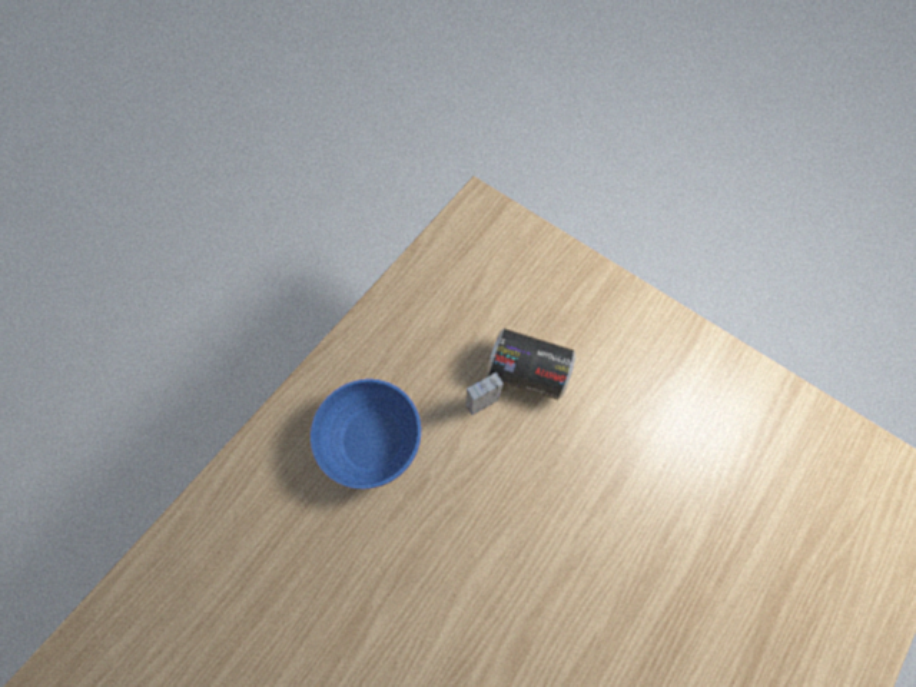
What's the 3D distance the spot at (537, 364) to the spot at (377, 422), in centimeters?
23.9
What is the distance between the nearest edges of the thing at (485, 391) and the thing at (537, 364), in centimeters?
0.8
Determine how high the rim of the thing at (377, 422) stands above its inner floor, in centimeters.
5.3
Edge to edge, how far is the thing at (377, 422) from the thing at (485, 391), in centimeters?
6.8
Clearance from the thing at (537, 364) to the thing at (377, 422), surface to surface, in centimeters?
11.0
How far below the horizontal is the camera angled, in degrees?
69
